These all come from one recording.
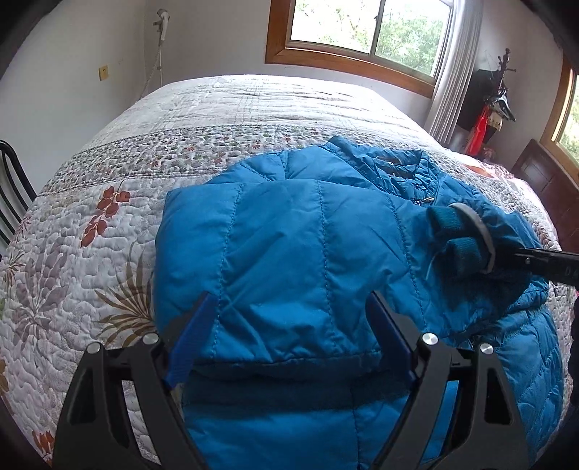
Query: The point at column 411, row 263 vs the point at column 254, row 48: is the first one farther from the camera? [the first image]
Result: No
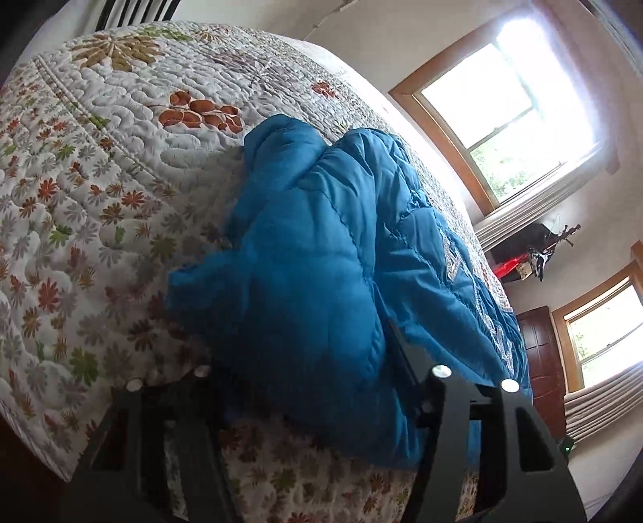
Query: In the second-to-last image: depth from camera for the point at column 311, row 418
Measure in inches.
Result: 3.7 inches
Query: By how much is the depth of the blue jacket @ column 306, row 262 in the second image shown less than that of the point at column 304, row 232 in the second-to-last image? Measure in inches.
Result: 2.4 inches
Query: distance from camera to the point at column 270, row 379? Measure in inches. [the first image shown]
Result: 4.2 inches
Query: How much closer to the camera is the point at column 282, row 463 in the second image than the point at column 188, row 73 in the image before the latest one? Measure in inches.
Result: 41.7 inches
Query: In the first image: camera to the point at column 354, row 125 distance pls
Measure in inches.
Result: 16.7 inches
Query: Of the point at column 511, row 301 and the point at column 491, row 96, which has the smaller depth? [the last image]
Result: The point at column 491, row 96
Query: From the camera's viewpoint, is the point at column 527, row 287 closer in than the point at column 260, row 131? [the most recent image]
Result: No
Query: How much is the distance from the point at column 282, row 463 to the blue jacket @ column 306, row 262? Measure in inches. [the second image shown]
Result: 3.7 inches
